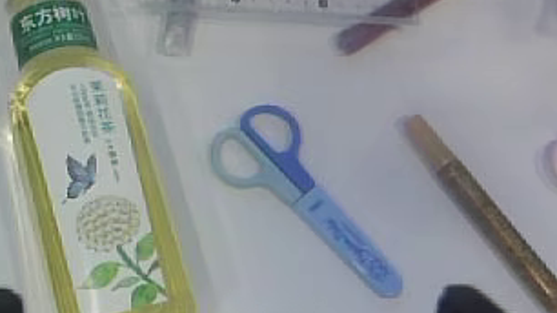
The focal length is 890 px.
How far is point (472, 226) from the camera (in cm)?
47.5
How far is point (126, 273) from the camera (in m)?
0.38
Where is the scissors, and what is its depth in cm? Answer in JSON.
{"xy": [281, 175], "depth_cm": 46.8}
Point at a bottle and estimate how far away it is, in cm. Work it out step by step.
Position in the image: (124, 299)
Edges: (24, 171), (147, 138)
Apparent size = √((147 − 24)² + (171 − 138)²) = 127 px
True size ≈ 5.7 cm
Depth = focal length × true size ÷ apparent size = 890 × 5.7 ÷ 127 = 39.9 cm
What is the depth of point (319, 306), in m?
0.45
